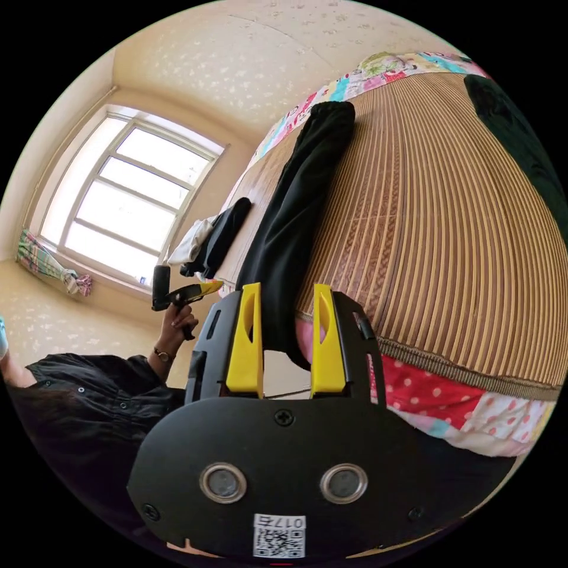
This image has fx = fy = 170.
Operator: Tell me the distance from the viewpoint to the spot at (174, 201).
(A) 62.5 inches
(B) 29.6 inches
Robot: A
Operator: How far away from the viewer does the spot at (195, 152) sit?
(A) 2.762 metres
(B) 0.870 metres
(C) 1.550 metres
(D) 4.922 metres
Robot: C
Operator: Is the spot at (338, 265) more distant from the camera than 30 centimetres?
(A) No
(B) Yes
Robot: A
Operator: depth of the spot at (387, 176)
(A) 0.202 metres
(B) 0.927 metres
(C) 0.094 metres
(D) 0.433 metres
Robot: A
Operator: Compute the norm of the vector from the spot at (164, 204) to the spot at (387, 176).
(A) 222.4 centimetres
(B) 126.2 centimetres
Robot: A
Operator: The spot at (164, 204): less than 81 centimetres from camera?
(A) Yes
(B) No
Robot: B
